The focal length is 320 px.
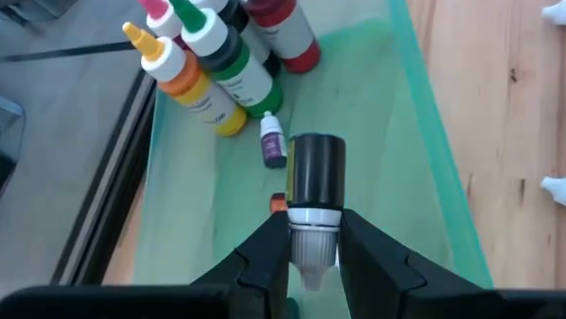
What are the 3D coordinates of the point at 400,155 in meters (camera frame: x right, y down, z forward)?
(0.080, -0.003, 0.218)

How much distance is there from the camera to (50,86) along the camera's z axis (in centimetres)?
230.8

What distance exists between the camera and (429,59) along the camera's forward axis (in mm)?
236

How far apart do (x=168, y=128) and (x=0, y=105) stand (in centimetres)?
280.2

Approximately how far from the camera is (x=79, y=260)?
11.19 inches

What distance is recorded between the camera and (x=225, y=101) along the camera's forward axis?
0.823ft

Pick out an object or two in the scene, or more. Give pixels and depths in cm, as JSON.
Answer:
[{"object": "green tray", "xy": [403, 159], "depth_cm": 21.6}, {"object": "dark dropper bottle", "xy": [313, 182], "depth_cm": 9.6}]

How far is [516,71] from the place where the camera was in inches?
8.14

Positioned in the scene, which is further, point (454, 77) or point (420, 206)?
point (454, 77)

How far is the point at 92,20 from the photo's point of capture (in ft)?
7.926

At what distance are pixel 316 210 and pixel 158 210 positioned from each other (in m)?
0.234

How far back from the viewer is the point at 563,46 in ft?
0.658

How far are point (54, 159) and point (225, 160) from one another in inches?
83.64

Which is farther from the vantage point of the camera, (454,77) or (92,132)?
(92,132)

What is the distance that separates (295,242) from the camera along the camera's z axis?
0.095 metres

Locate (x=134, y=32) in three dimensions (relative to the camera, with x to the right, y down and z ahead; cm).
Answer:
(-9.1, -7.8, 20.0)

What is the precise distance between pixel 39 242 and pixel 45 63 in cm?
149.4

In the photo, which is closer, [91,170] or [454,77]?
[454,77]
